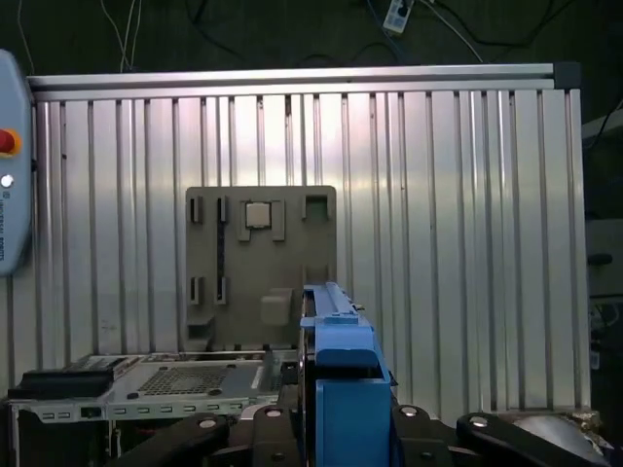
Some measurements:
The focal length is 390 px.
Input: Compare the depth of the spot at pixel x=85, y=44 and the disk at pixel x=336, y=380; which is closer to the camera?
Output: The disk at pixel x=336, y=380 is in front.
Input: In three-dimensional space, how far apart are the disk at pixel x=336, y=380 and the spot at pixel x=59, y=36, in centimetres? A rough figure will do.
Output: Best guess: 176 cm.
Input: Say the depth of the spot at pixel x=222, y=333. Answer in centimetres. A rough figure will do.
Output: That's 53 cm.
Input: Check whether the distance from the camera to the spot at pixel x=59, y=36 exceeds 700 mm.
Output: yes
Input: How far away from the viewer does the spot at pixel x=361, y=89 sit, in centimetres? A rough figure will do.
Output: 55 cm.
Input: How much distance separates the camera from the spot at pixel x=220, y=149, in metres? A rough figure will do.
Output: Close to 0.55 m.
